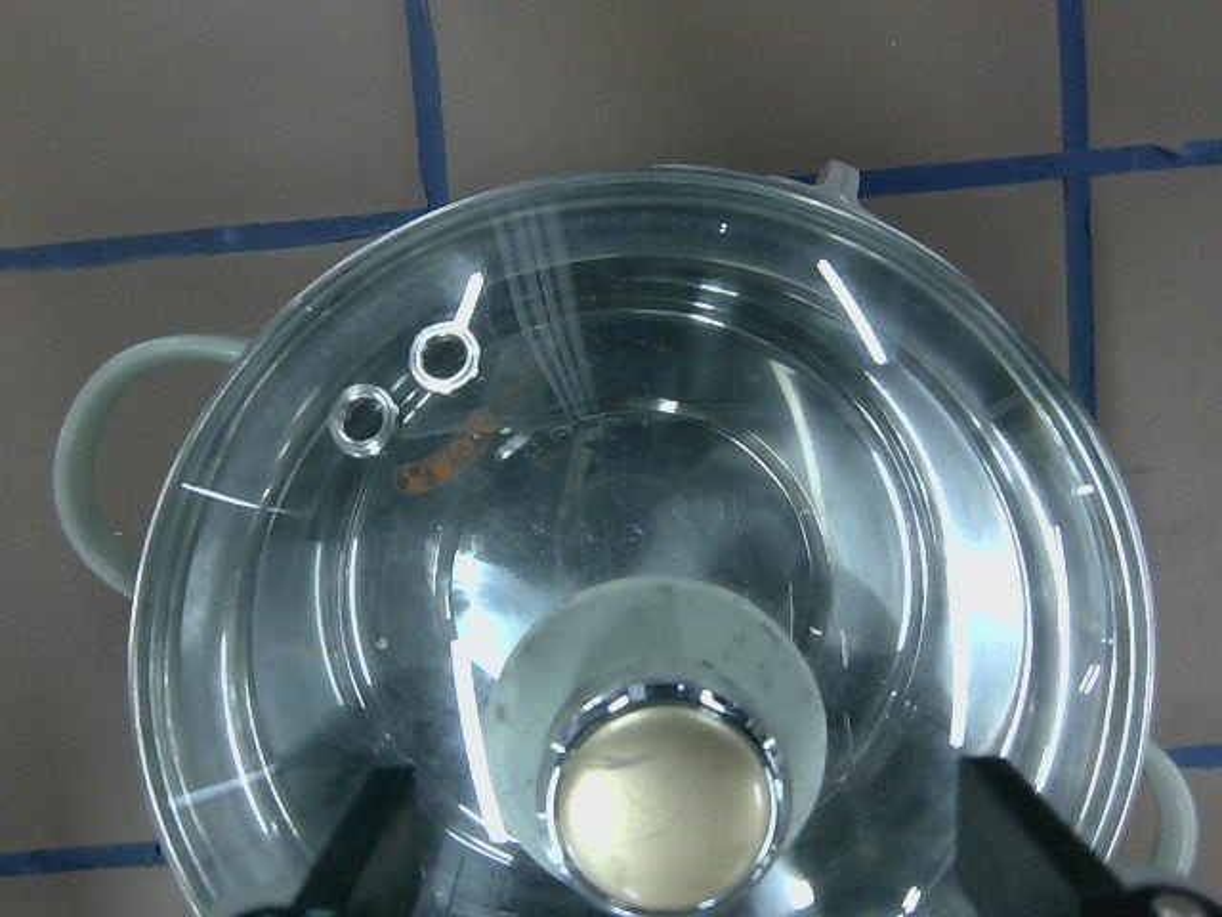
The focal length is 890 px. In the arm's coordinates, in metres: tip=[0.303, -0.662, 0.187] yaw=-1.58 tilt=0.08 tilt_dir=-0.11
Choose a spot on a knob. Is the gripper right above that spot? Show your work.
Knob: at (661, 789)
Where the gripper would land: (680, 778)
Error right in the picture: about -0.004 m
Error up in the picture: about 0.001 m
Picture right, in the arm's axes = (cos(yaw), sin(yaw)) = (cos(-1.58), sin(-1.58)) = (-0.009, -1.000)
Picture up, in the arm's axes = (-sin(yaw), cos(yaw)) = (1.000, -0.009)
Move = error right * picture right + error up * picture up = -0.004 * (-0.009, -1.000) + 0.001 * (1.000, -0.009) = (0.001, 0.004) m
Target = tip + move = (0.303, -0.662) + (0.001, 0.004) = (0.304, -0.658) m
Length of the move = sqrt(0.001^2 + 0.004^2) = 0.004 m
Lined up (within 0.02 m)? 0.004 < 0.02, so yes
